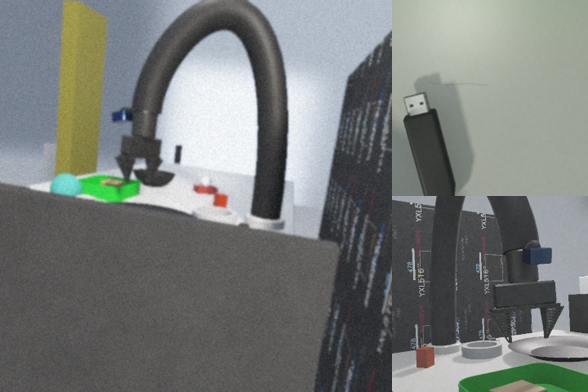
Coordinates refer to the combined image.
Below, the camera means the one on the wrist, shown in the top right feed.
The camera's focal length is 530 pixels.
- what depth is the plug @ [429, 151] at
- 7.2 inches
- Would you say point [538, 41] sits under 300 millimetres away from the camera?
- Yes
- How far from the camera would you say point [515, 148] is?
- 7.6 inches
